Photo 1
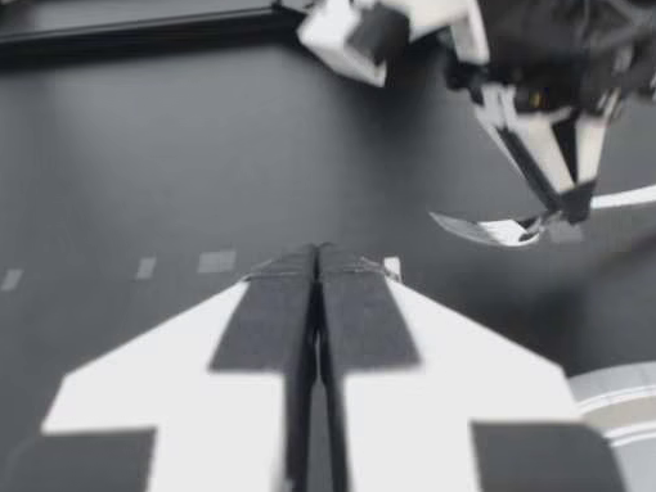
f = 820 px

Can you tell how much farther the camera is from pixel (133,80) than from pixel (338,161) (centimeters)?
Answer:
13.2
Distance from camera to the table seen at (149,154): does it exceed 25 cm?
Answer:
yes
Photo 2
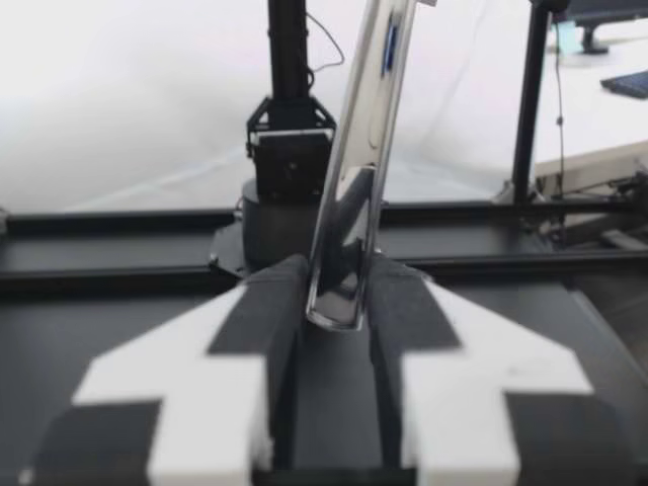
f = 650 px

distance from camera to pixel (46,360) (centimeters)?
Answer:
59.6
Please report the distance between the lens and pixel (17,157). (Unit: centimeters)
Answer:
88.4
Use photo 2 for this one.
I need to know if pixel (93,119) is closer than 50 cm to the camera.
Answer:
no
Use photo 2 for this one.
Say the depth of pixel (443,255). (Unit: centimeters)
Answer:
75.2
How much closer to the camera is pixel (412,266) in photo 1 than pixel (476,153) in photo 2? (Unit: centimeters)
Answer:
48.7
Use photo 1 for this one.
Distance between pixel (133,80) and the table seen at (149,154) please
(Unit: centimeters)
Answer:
12.6
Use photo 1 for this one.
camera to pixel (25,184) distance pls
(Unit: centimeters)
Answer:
60.4
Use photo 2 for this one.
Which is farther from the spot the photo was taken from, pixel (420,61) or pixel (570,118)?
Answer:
pixel (570,118)
